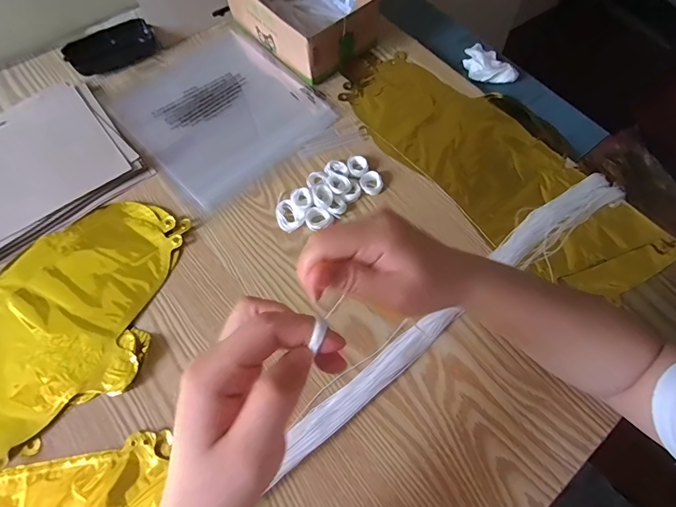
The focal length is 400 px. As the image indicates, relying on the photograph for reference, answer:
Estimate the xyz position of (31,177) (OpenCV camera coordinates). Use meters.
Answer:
(-0.339, -0.085, 0.478)

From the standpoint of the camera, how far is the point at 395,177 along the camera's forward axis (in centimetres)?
47.2

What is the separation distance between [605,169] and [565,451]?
682 mm

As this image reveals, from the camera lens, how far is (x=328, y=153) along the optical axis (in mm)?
494

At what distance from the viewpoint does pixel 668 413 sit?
26.2cm

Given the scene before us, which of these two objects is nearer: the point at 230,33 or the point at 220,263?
the point at 220,263

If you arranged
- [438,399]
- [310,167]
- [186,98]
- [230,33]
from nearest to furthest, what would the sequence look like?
[438,399], [310,167], [186,98], [230,33]

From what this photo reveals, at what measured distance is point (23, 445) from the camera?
0.367m

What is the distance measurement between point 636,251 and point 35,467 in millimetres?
623

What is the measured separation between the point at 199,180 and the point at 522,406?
424 mm

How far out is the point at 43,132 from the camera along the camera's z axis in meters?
0.505

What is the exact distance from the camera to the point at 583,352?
0.927ft

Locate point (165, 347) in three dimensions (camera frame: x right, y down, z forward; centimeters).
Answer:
(-16.5, 9.0, 40.2)

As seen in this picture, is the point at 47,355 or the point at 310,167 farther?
the point at 310,167

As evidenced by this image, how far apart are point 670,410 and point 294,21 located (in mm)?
595

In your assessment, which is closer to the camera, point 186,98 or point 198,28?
point 186,98

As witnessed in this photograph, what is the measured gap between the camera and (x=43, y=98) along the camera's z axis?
53.3cm

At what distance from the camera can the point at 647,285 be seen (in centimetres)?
40.3

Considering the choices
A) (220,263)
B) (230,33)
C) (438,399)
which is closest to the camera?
(438,399)

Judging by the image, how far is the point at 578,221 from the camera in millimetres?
433

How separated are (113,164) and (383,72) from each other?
1.175ft

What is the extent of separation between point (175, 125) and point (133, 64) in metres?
0.134

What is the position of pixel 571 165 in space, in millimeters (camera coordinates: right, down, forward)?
(290, -110, 471)
